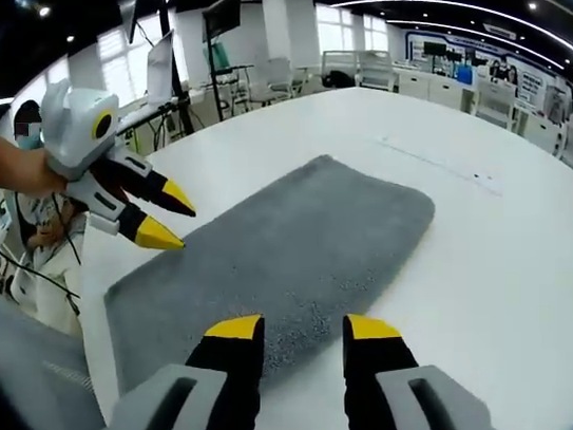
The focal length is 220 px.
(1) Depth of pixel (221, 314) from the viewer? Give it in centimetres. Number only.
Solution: 17.0
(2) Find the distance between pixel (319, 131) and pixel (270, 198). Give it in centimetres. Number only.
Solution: 27.6
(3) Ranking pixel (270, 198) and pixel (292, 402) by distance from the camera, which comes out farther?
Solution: pixel (270, 198)
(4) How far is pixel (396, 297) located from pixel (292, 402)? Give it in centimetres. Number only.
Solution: 12.2
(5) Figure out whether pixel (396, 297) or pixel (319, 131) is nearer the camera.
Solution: pixel (396, 297)
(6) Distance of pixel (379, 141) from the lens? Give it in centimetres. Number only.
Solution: 41.7
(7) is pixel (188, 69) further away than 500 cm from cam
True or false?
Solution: False
